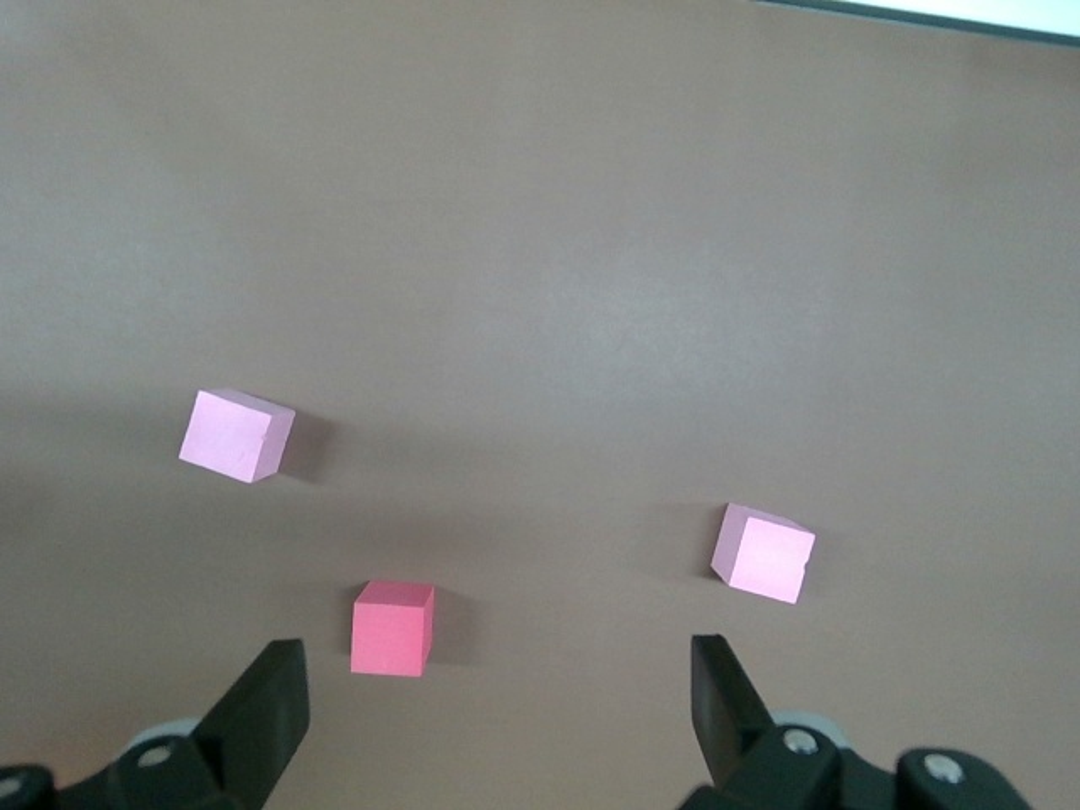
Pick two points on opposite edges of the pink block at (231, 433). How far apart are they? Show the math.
Actual span ≈ 7.6 cm
Endpoints: (191, 421), (282, 449)
Apparent span = √((282 - 191)² + (449 - 421)²) = 95 px
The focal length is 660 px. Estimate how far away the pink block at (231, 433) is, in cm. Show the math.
Depth = focal length · actual span / apparent span = 660 · 7.6 / 95 = 52.8 cm
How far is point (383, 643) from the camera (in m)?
0.544
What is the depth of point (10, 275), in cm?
57.9
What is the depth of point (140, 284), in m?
0.581
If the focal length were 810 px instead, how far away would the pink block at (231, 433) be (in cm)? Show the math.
Depth = focal length · actual span / apparent span = 810 · 7.6 / 95 = 64.8 cm
